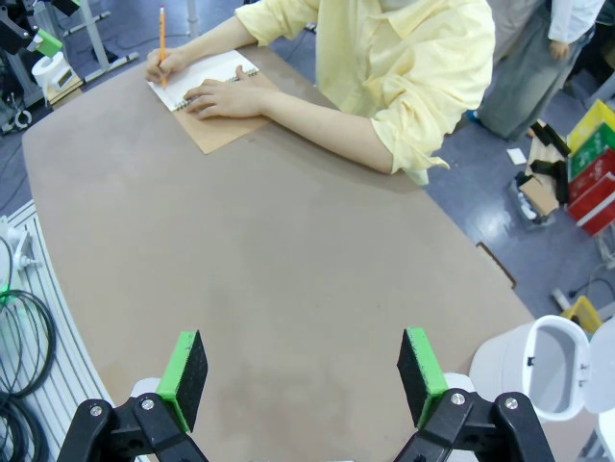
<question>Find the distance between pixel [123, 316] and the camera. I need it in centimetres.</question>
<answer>44.3 cm</answer>
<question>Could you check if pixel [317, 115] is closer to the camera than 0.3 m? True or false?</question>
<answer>false</answer>
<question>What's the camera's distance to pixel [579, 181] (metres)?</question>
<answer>1.686 m</answer>
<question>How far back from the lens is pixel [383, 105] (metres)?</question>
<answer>0.625 m</answer>
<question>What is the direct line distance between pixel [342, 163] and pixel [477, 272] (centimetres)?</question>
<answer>29.5 cm</answer>
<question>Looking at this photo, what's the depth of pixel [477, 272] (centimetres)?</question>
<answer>52.9 cm</answer>
